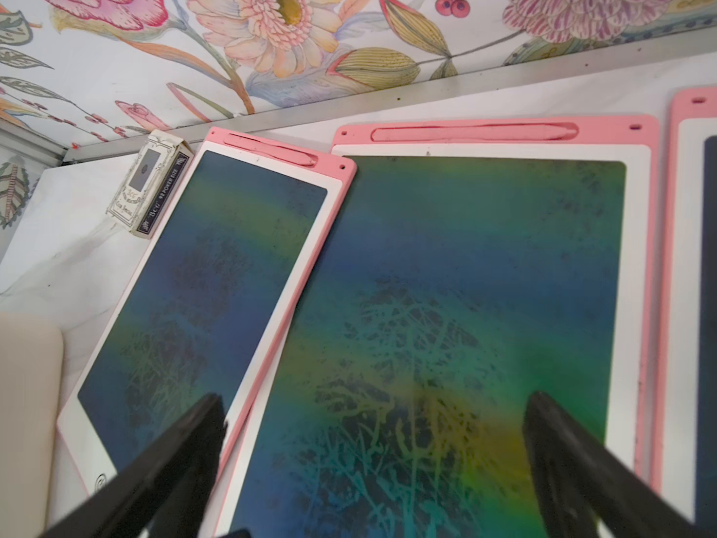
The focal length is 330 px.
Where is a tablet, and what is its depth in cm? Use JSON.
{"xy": [477, 289], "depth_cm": 16.9}
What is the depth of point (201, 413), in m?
0.083
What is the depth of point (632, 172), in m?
0.156
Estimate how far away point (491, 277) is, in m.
0.168
